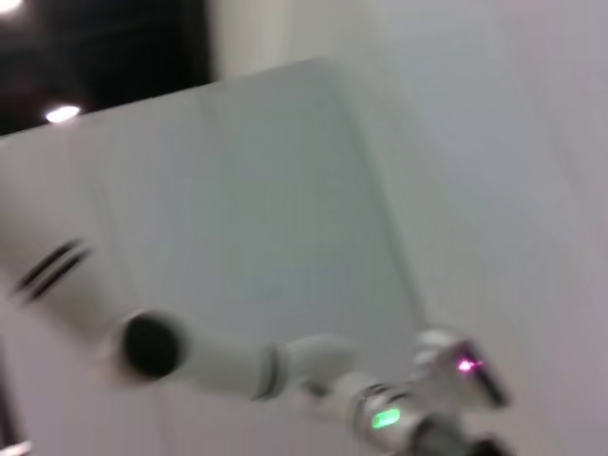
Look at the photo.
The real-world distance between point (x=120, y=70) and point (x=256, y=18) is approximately 2.41 m.
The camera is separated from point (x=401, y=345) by 1.59 m.
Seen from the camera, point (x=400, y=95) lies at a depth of 1.20 m.
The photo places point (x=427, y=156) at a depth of 1.16 m.
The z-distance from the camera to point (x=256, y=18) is 2.29 m.
